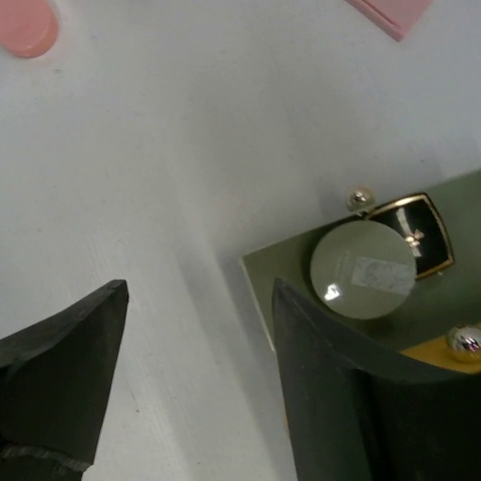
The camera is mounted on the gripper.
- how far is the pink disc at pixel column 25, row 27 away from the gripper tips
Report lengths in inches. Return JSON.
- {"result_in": 12.5}
